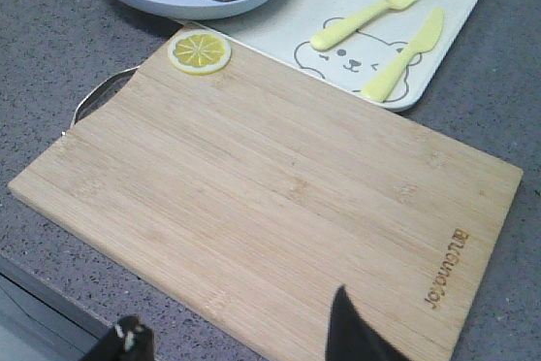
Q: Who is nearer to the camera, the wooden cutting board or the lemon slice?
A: The wooden cutting board.
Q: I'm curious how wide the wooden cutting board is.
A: 32.6 centimeters.
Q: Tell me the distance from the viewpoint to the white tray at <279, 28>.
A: 49.4 centimeters.
